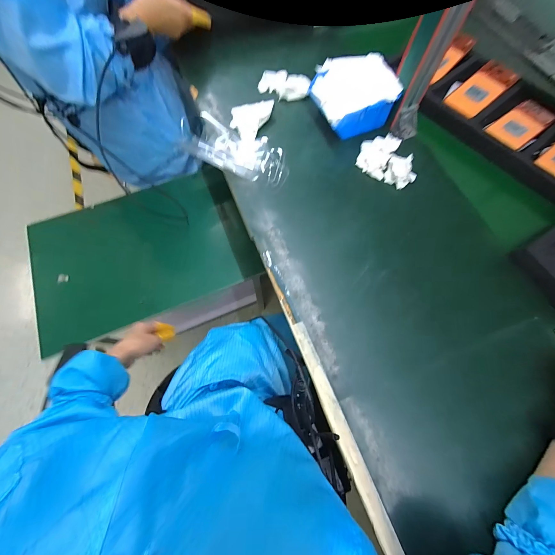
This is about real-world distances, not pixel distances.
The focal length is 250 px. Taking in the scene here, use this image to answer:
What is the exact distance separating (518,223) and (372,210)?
8.86 inches

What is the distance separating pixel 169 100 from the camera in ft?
2.258

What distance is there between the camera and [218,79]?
0.573 metres

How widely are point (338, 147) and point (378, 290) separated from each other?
11.76 inches

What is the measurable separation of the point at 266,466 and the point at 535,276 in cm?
45.7

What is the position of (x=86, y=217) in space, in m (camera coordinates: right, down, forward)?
(-0.532, -0.168, 0.706)

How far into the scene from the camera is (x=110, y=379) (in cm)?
37.7

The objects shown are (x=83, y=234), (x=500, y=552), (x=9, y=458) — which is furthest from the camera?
(x=83, y=234)

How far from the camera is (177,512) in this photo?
0.175 m

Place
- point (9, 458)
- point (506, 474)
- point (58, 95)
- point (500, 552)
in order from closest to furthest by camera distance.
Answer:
point (9, 458) < point (500, 552) < point (506, 474) < point (58, 95)

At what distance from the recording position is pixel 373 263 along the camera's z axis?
42.3 cm

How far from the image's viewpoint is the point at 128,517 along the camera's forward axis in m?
0.155

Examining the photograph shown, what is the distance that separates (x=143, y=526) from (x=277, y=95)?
672mm

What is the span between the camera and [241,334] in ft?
1.567

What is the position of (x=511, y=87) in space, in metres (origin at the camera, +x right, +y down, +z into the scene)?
(0.475, -0.387, 0.515)

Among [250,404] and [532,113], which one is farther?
[532,113]

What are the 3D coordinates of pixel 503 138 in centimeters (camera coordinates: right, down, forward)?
(44.3, -27.3, 49.6)

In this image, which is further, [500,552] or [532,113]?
[532,113]

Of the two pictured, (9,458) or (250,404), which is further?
(250,404)

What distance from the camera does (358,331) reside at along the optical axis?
41.4 centimetres

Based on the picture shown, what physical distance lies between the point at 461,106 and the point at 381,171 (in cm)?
24.5

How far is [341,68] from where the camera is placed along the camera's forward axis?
1.535 ft

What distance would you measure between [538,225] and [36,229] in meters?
1.107
